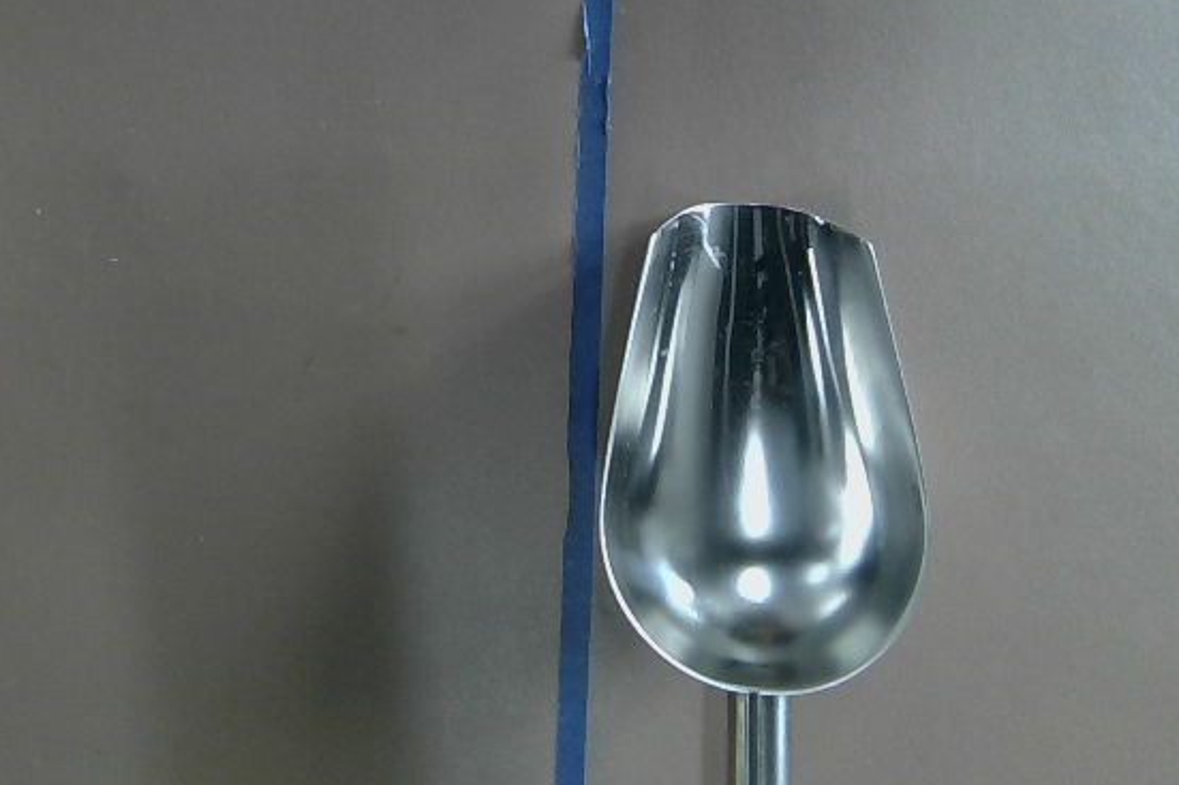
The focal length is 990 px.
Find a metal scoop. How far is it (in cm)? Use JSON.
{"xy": [760, 529], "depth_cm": 30.7}
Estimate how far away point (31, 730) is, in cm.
33.5
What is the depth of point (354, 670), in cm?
33.5
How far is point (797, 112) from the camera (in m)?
0.33
